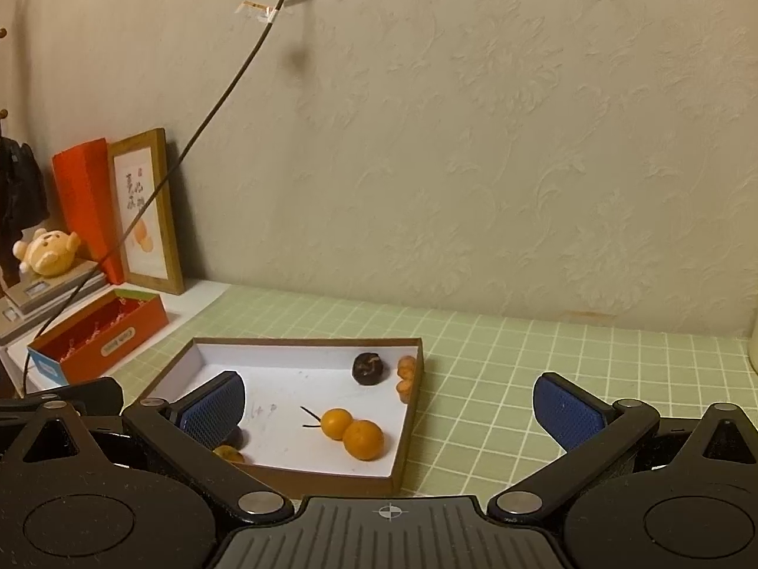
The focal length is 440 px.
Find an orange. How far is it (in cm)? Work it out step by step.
Position in the image: (362, 440)
Edge pixels: (342, 440), (384, 440)
Size in pixels = 384 - 342 = 42 px
Actual size ≈ 3.9 cm
Distance from the camera = focal length × actual size / size in pixels = 440 × 3.9 / 42 = 40.9 cm
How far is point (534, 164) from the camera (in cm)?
51.5
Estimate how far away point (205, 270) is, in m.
0.889
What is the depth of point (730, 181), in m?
0.401
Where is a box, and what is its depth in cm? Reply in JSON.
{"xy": [101, 342], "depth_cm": 58.4}
